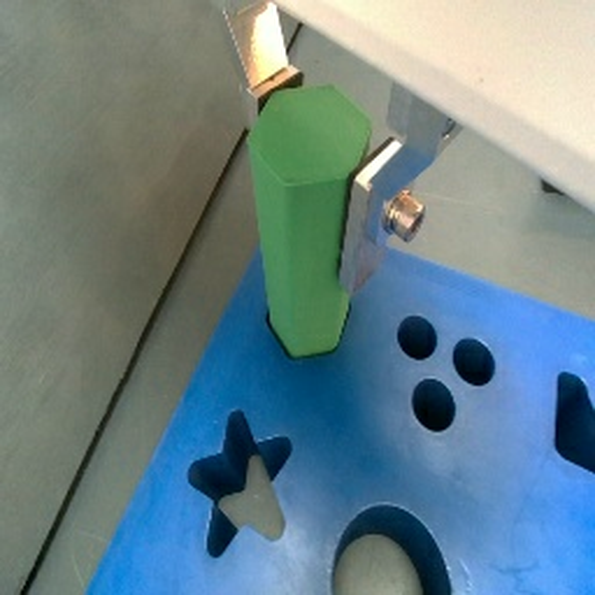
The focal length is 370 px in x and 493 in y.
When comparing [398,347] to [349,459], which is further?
[398,347]

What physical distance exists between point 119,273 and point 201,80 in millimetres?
148

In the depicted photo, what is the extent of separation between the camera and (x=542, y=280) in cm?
24.2

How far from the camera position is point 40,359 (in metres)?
0.21

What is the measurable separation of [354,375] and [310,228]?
70 millimetres

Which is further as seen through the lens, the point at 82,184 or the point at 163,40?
the point at 163,40

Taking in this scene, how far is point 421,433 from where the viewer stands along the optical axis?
0.16 meters

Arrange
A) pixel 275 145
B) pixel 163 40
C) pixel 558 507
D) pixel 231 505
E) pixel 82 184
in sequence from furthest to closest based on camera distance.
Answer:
pixel 163 40 > pixel 82 184 > pixel 231 505 > pixel 558 507 > pixel 275 145

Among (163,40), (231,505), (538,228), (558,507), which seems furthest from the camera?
(163,40)

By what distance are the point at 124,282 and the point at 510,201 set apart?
28.5 cm

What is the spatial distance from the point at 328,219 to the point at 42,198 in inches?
7.55

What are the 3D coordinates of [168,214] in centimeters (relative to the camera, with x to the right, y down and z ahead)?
(-9.2, -4.8, 27.3)

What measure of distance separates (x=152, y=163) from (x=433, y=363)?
0.22 m

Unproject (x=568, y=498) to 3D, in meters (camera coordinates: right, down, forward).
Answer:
(0.108, 0.058, 0.140)

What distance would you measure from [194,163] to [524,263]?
0.25m

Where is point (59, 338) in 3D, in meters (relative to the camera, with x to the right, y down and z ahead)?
(-0.137, 0.017, 0.213)

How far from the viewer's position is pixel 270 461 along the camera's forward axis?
17.0 cm

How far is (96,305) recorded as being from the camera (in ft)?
0.76

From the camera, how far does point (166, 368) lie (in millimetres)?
241

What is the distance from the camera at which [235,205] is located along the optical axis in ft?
0.99

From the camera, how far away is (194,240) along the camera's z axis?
0.29 metres

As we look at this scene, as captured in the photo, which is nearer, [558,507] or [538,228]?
[558,507]

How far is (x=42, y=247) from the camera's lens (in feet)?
0.70
